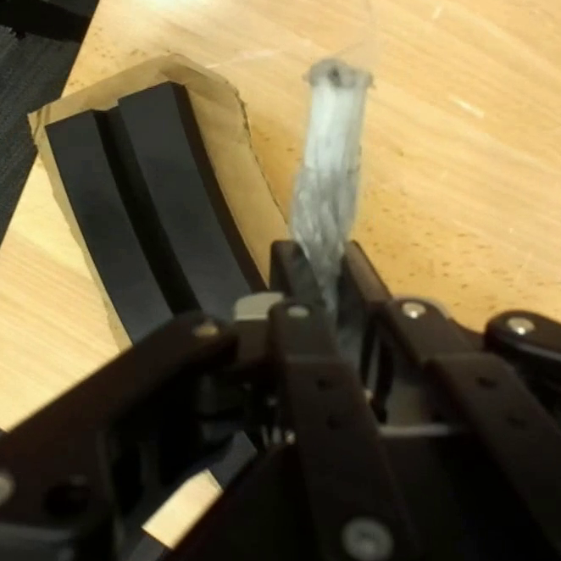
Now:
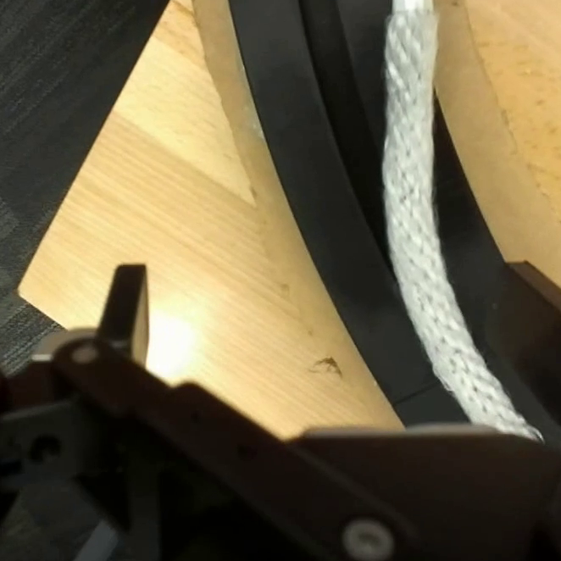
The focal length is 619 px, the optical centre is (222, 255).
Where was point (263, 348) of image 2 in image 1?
hidden
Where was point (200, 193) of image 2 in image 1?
[86, 296]
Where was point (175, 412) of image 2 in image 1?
on the gripper
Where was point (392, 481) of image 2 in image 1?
on the gripper
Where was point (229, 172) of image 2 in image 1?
hidden
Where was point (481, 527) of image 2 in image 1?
on the gripper
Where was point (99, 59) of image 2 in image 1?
hidden
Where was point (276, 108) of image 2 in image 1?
[98, 238]
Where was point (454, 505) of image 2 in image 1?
on the gripper
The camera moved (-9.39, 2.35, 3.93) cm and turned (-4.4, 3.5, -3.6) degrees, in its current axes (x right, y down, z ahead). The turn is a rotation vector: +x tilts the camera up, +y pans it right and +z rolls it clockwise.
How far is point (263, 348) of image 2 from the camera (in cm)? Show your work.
Match in image 1: hidden, so can't triangulate
Depth by eye: about 32.9 cm
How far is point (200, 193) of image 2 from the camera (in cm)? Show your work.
Match in image 1: (86, 296)
Lens distortion: small
Without the rotation = (86, 296) rotated by (4.4, -3.5, 3.6) degrees = (45, 239)
Parallax in x = 45 - 200 = -155 px
Pixels from centre = 45 - 222 = -177 px
Depth = (focal length * move right - pixels from centre * move ahead) / parallax = (619 * (-9.39) - (-177) * 3.93) / (-155) = (-5812.41 - (-695.61)) / (-155) = -5116.8 / (-155) = 33.0 cm
